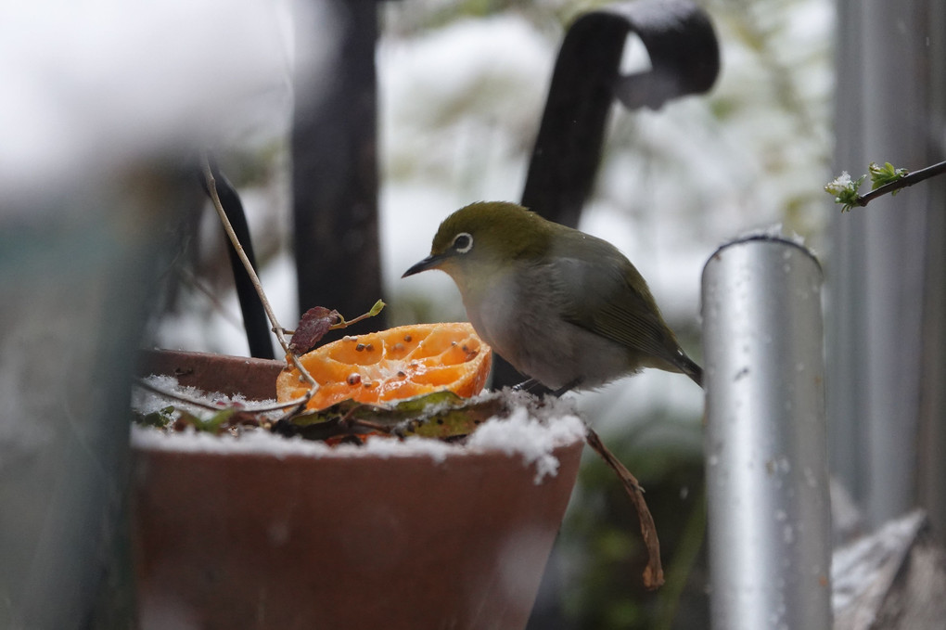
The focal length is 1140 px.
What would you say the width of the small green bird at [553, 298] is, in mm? It measures about 44 mm.
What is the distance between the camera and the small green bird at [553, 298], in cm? Looks like 33.1 cm.
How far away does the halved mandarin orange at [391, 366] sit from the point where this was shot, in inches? About 11.7 in.
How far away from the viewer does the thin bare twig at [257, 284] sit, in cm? Its depth is about 29.6 cm.
